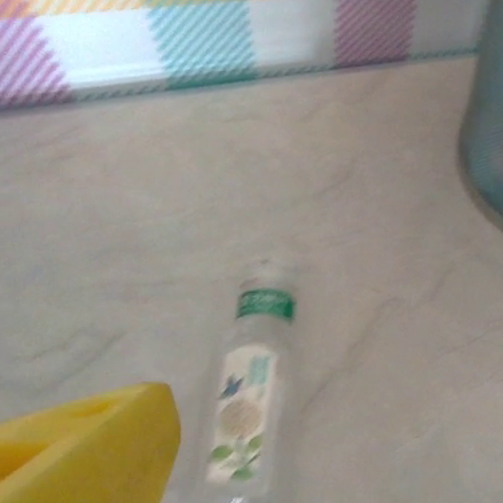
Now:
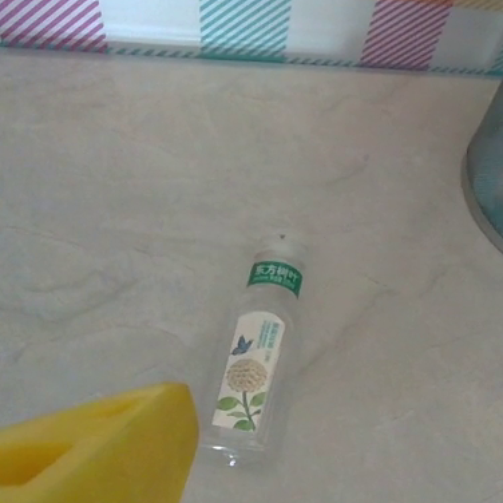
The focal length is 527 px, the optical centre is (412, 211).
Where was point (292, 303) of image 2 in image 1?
[283, 330]
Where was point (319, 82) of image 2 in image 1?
[293, 92]
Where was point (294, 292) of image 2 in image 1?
[286, 318]
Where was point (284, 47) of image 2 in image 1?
[253, 62]
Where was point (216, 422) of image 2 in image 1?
[209, 477]
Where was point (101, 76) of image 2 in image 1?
[67, 127]
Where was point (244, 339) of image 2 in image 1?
[233, 379]
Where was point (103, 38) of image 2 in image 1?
[66, 87]
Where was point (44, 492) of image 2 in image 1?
on the gripper
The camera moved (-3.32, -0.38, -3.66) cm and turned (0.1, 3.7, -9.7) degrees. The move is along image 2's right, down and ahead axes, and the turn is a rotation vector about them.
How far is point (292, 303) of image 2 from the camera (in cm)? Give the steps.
Match in image 1: (283, 330)
Lens distortion: small
Corrected for the turn = (283, 330) rotated by (-0.1, -3.7, 9.7) degrees = (228, 306)
Disparity in x = 228 − 292 = -64 px
Pixels from centre = 228 − 412 = -184 px
Depth = (focal length × move right − pixels from centre × move ahead) / disparity = (527 × (-3.32) − (-184) × (-3.66)) / (-64) = (-1749.64 − 673.44) / (-64) = -2423.08 / (-64) = 37.9 cm
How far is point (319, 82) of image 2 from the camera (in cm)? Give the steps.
Match in image 1: (293, 92)
Lens distortion: small
Corrected for the turn = (293, 92) rotated by (-0.1, -3.7, 9.7) degrees = (279, 70)
Disparity in x = 279 − 319 = -40 px
Pixels from centre = 279 − 412 = -133 px
Depth = (focal length × move right − pixels from centre × move ahead) / disparity = (527 × (-3.32) − (-133) × (-3.66)) / (-40) = (-1749.64 − 486.78) / (-40) = -2236.42 / (-40) = 55.9 cm
